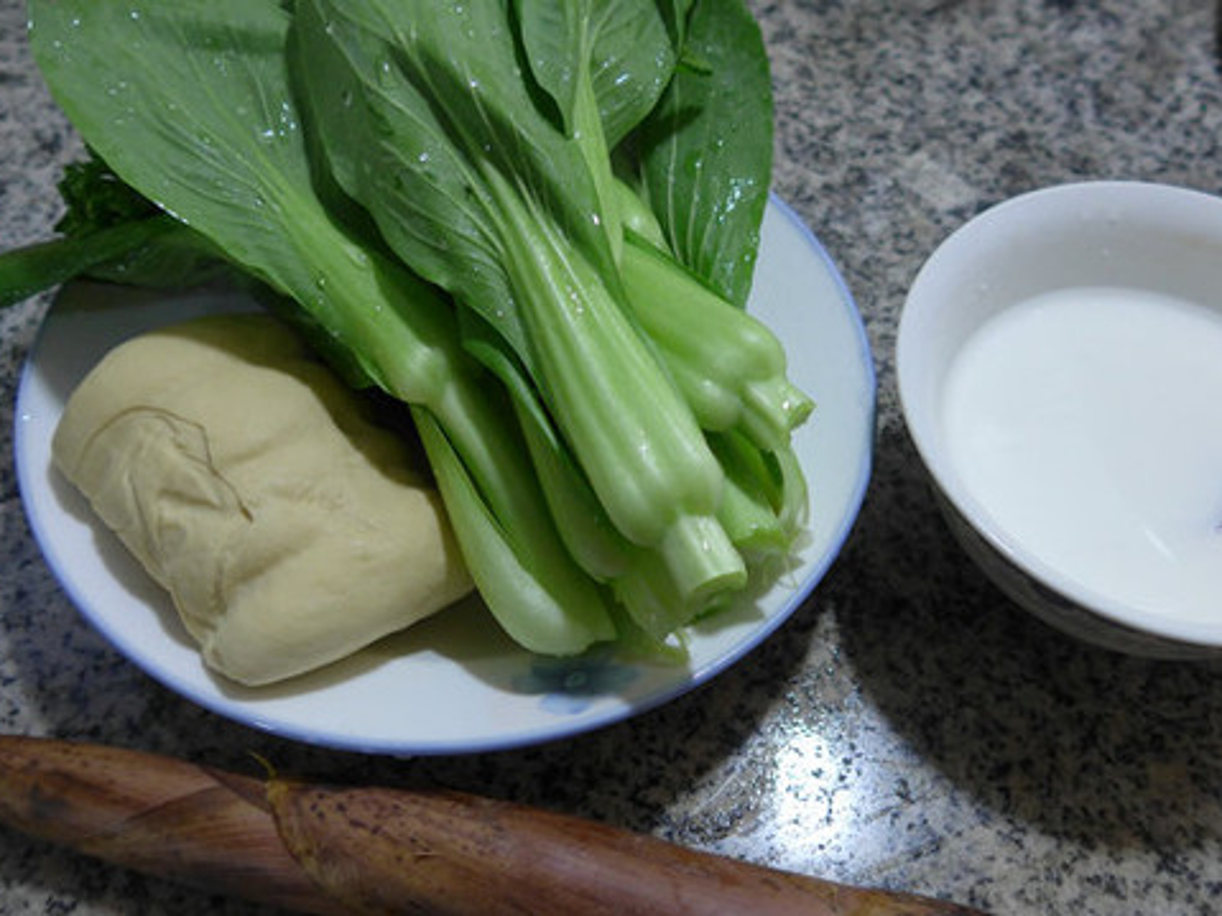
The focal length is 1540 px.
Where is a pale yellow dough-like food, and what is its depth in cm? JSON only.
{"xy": [256, 493], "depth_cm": 29.4}
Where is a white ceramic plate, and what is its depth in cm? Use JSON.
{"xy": [452, 644], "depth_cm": 31.3}
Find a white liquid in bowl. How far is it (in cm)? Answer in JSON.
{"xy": [1149, 452], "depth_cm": 34.7}
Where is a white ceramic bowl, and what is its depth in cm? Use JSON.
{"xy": [1131, 432], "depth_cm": 35.0}
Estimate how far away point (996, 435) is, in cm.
34.7
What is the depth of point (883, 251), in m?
0.419
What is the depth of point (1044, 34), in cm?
47.4
